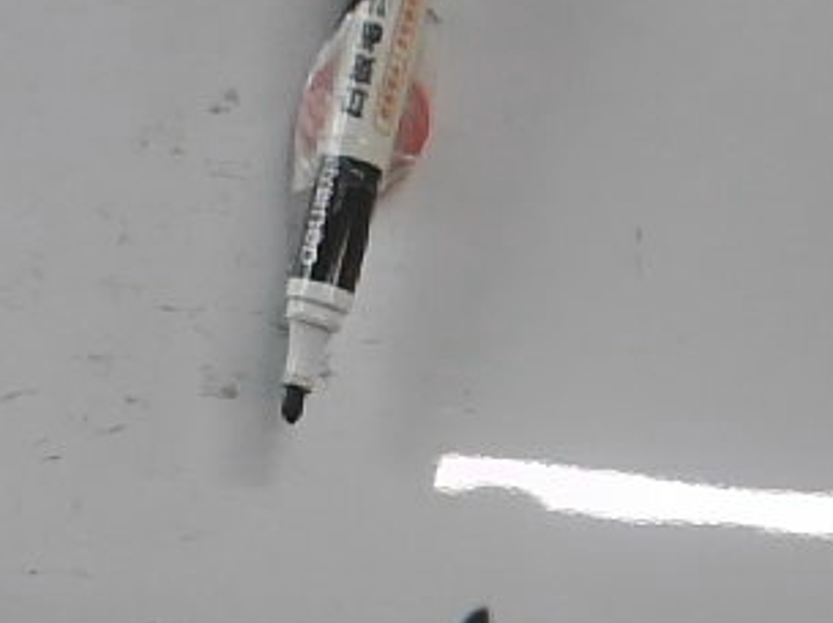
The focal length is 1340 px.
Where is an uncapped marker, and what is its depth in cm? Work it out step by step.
Position in the image: (356, 154)
Edge pixels: (293, 144), (414, 166)
Apparent span = sqrt((414 - 293)**2 + (166 - 144)**2) = 123 px
True span ~ 2.9 cm
Distance from the camera = focal length * true span / apparent span = 1340 * 2.9 / 123 = 31.6 cm
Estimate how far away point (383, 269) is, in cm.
32.2
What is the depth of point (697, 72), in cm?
33.1
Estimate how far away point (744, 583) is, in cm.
32.5
